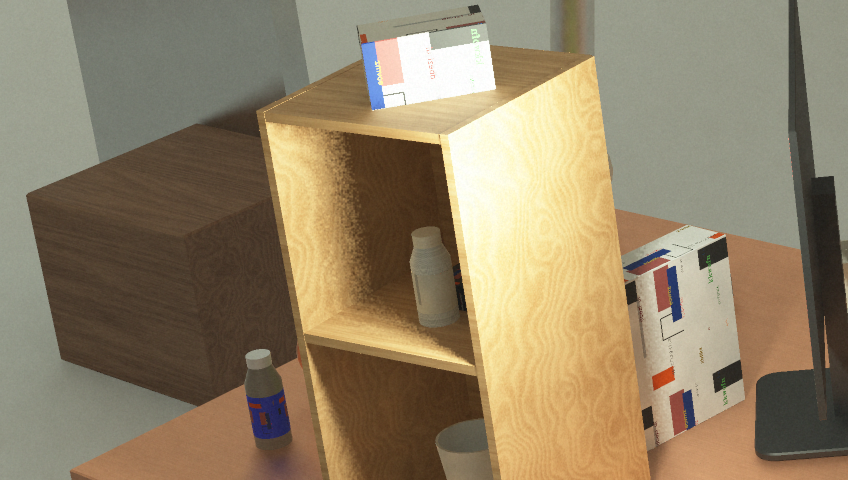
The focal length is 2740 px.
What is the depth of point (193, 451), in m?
3.30
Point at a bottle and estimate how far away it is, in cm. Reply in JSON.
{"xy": [266, 402], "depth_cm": 324.9}
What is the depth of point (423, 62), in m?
2.76
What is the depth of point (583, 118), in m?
2.83
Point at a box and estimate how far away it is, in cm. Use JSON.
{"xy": [682, 331], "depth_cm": 311.4}
